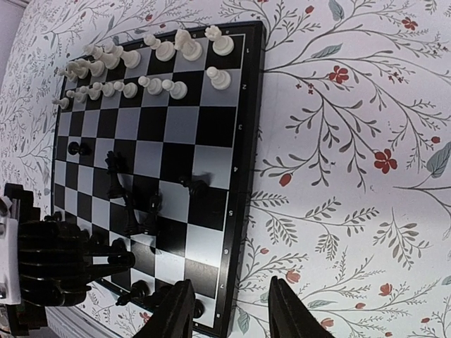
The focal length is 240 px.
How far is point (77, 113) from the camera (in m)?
0.252
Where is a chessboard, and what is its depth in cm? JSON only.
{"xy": [199, 135], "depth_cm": 18.9}
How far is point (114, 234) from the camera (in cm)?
22.4
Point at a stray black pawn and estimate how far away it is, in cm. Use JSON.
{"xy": [198, 188], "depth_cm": 17.5}
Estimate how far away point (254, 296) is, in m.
0.188
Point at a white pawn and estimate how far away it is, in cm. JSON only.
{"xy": [221, 79], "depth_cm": 17.4}
